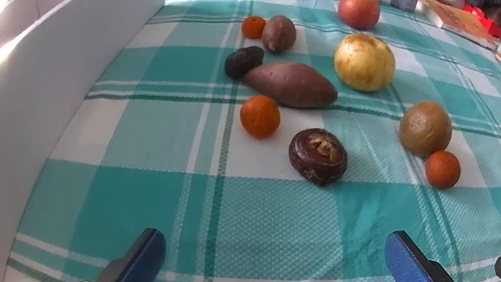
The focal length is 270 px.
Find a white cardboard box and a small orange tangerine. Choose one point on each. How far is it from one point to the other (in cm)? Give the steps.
White cardboard box: pixel (81, 7), depth: about 17.6 cm
Small orange tangerine: pixel (261, 118), depth: about 19.4 cm
Difference in the image plane: about 20.9 cm
Depth difference = 19.4 - 17.6 = 1.8 cm
Distance = sqrt(difference in the image plane^2 + depth difference^2) = sqrt(20.9^2 + 1.8^2) = 21.0 cm
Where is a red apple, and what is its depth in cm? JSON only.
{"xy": [359, 11], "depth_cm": 34.5}
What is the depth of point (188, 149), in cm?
19.4
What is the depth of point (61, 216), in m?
0.14
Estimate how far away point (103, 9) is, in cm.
21.3
